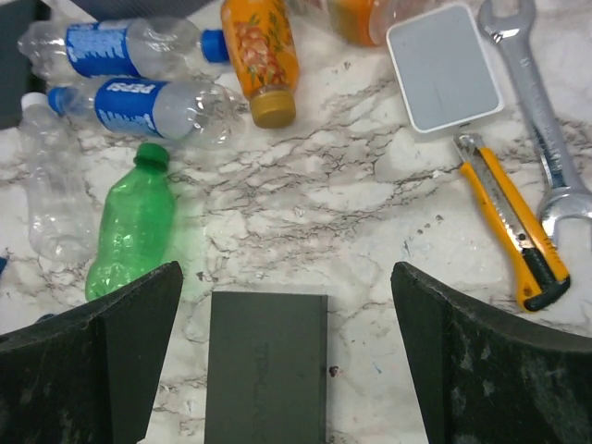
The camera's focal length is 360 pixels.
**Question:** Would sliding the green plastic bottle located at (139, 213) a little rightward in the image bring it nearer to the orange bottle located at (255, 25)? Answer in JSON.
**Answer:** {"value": "yes"}

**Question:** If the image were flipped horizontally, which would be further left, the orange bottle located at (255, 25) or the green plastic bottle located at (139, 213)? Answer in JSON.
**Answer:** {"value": "the orange bottle"}

